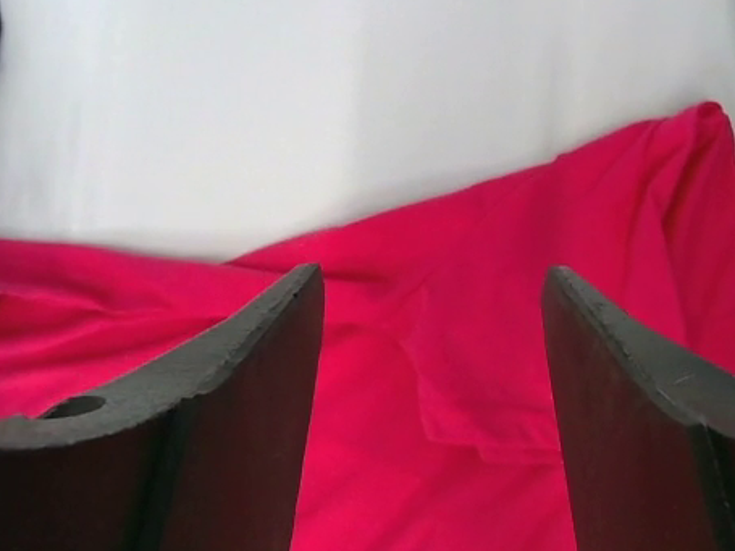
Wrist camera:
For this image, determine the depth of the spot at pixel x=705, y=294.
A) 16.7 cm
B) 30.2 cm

B

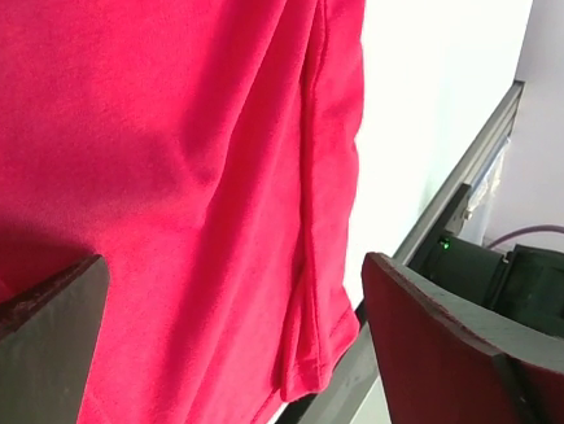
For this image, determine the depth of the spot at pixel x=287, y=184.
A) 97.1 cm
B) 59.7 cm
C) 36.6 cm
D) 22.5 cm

D

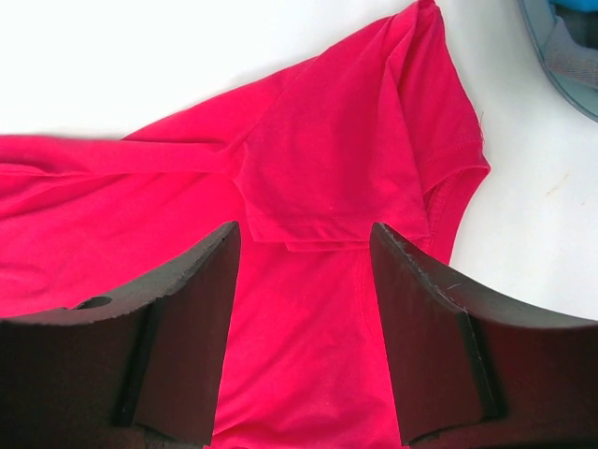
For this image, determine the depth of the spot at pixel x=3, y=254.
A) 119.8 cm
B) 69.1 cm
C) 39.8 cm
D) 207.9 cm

C

